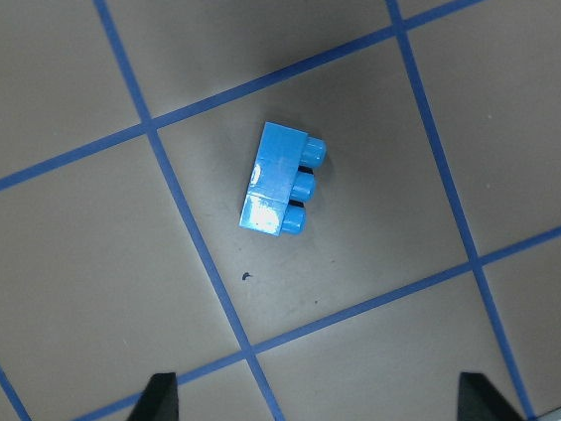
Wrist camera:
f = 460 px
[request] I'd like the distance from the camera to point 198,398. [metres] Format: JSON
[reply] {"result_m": 0.456}
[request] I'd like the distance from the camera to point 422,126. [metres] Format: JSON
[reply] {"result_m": 0.422}
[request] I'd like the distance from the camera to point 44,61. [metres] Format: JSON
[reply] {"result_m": 0.402}
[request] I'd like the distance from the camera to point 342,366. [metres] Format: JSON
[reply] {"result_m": 0.457}
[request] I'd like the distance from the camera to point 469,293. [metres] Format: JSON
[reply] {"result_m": 0.449}
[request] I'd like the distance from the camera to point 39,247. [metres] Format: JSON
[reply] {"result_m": 0.427}
